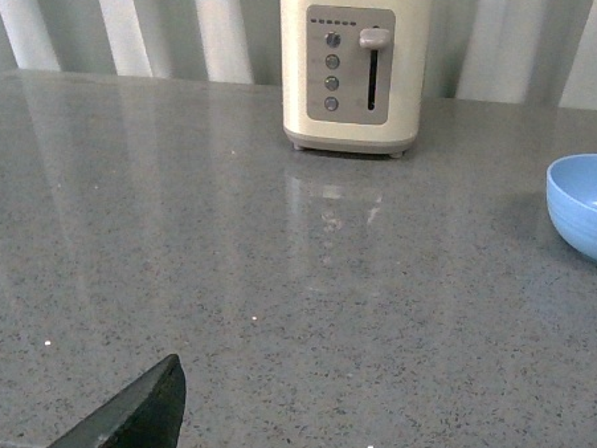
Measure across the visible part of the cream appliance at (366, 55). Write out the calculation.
True size: about 14.2 cm
Opposite edges: (282, 48), (424, 60)
Size in pixels = sqrt((424 - 282)^2 + (60 - 48)^2) = 143 px
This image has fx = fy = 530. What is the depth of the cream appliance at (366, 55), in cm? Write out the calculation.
Depth = focal length * true size / size in pixels = 530 * 14.2 / 143 = 52.6 cm
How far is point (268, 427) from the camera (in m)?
0.27
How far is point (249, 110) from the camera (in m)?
0.72
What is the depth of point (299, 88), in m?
0.53
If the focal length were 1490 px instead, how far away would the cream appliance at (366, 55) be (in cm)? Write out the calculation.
Depth = focal length * true size / size in pixels = 1490 * 14.2 / 143 = 148.0 cm
